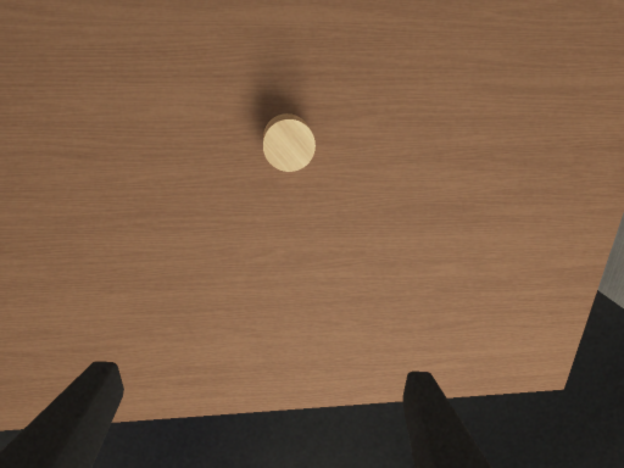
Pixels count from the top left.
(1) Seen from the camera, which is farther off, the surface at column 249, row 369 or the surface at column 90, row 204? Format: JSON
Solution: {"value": "surface at column 249, row 369"}
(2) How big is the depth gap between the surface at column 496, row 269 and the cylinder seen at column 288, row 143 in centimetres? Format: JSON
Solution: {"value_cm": 9.5}
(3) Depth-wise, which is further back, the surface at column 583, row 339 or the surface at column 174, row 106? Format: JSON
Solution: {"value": "surface at column 583, row 339"}
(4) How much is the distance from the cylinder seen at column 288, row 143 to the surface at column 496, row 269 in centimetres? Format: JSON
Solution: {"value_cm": 23.0}
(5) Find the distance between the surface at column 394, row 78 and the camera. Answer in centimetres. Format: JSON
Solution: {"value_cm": 30.2}
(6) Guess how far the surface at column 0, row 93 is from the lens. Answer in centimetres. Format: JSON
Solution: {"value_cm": 27.9}
